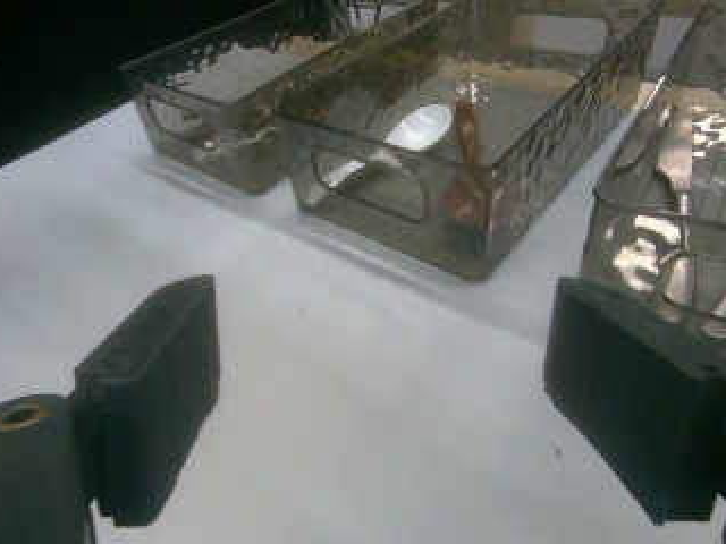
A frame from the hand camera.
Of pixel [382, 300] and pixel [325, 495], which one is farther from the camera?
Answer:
Pixel [382, 300].
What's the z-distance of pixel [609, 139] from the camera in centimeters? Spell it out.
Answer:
Thirty-eight centimetres.
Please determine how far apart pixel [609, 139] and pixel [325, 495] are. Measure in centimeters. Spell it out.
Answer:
Thirty-three centimetres.
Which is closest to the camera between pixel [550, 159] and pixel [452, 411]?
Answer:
Pixel [452, 411].
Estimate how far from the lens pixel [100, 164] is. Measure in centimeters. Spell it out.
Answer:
Forty-four centimetres.
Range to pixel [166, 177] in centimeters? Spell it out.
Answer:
Forty-one centimetres.
